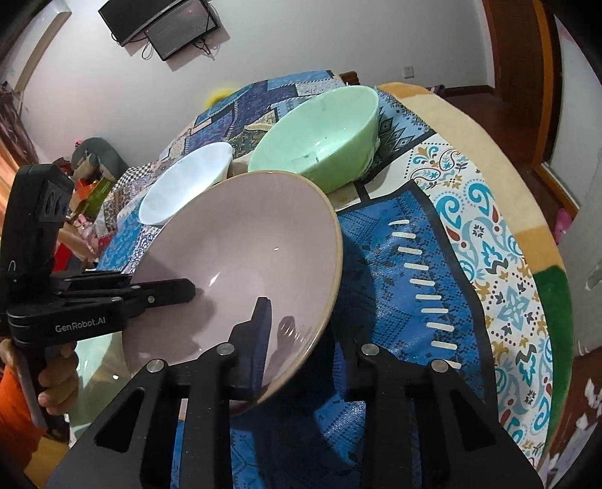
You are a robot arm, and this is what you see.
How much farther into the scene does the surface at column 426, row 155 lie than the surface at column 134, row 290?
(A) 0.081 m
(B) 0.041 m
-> B
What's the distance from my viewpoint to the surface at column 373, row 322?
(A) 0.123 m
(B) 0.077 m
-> A
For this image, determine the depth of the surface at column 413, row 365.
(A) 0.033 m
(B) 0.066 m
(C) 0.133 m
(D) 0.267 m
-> B
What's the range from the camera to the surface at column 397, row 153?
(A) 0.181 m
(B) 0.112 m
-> A
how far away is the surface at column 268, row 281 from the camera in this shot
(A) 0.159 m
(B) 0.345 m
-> A
